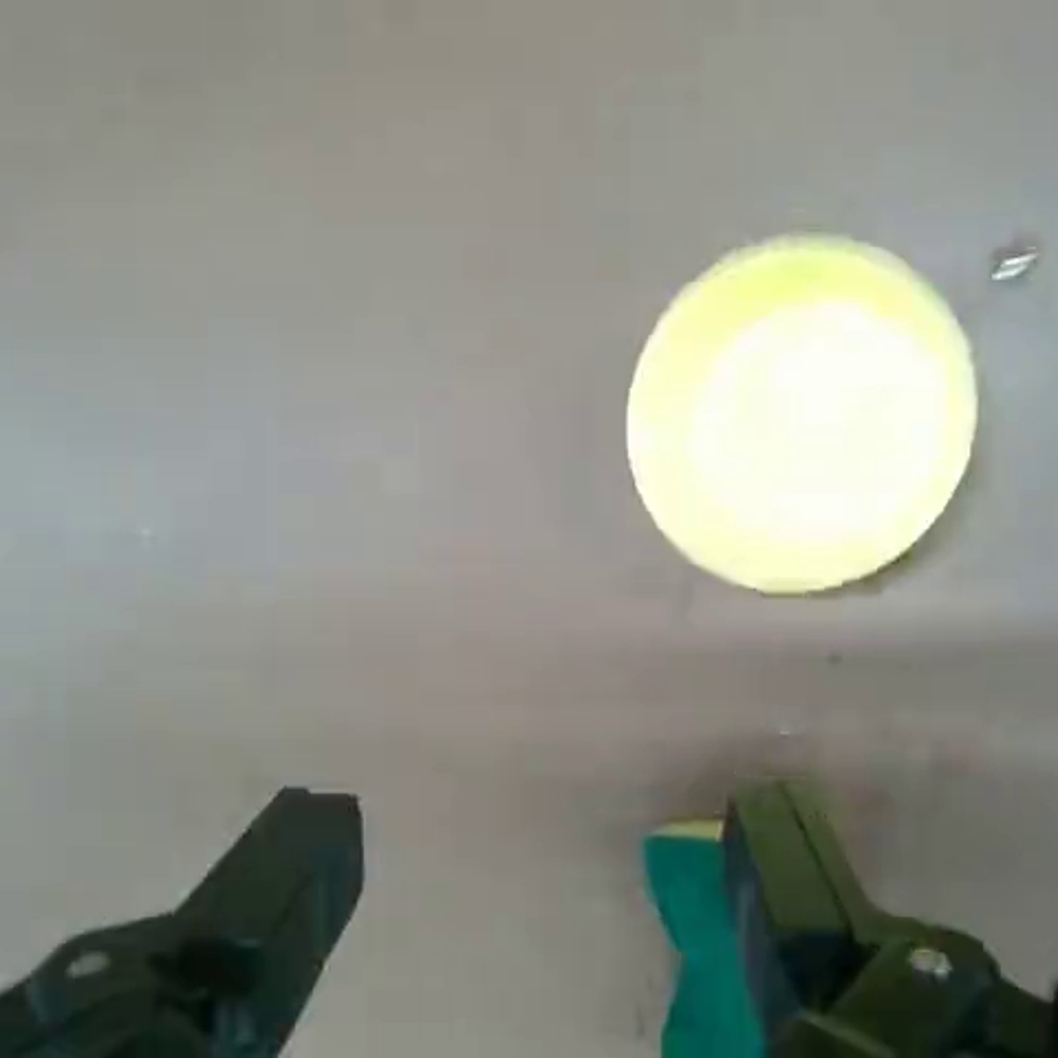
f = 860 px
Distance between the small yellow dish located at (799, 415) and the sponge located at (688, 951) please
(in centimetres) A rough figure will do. Roughly 21 cm
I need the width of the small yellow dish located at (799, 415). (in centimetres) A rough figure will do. Roughly 12 cm
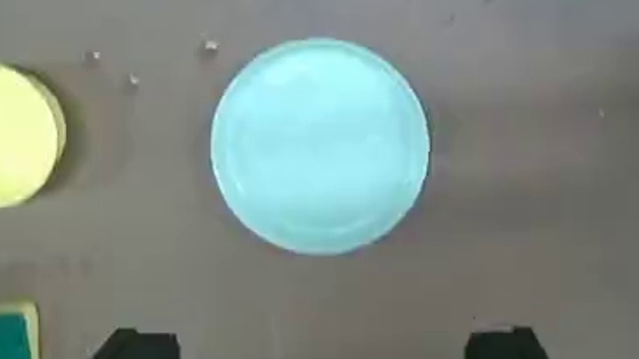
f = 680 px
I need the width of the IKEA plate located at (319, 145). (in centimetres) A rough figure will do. Roughly 19 cm
